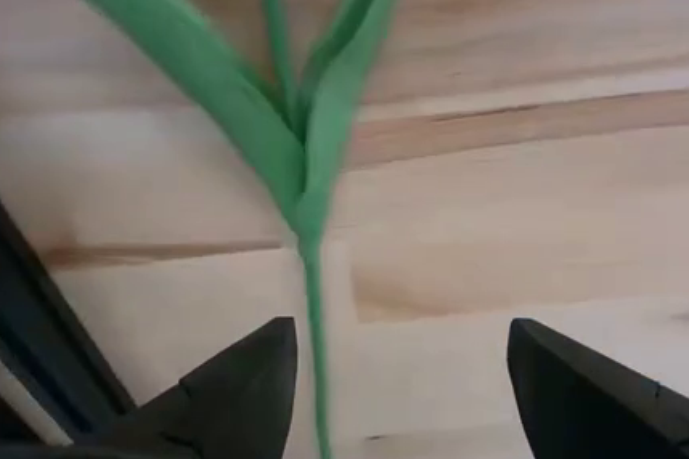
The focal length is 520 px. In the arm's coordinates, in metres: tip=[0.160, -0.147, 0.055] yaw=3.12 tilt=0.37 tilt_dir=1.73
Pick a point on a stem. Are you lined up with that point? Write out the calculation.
Stem: pixel (313, 323)
Spot straight below the gripper: (375, 150)
Gap right in the picture ≈ -0.025 m
Gap up in the picture ≈ -0.086 m
Picture right, in the arm's axes = (cos(yaw), sin(yaw)) = (cos(3.12), sin(3.12)) = (-1.000, 0.022)
Picture up, in the arm's axes = (-sin(yaw), cos(yaw)) = (-0.022, -1.000)
Move = gap right × picture right + gap up × picture up = -0.025 × (-1.000, 0.022) + (-0.086) × (-0.022, -1.000) = (0.027, 0.085) m
New position = tip + move = (0.160, -0.147) + (0.027, 0.085) = (0.187, -0.062) m
Length of the move = √(0.027² + 0.085²) = 0.089 m
Lined up (within 0.02 m)? 0.089 ≥ 0.02, so no
